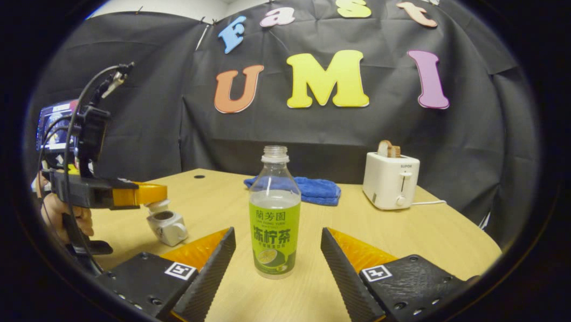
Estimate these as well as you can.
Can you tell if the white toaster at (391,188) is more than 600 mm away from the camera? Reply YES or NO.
NO.
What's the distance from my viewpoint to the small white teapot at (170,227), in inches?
It's roughly 8.6 in from the lens.
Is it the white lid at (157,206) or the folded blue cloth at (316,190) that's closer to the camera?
The white lid sits closer.
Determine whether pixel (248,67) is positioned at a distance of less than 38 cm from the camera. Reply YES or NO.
NO.
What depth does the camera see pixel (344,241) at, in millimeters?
It's 116 mm away.
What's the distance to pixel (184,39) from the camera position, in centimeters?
I'd estimate 91.1 cm.
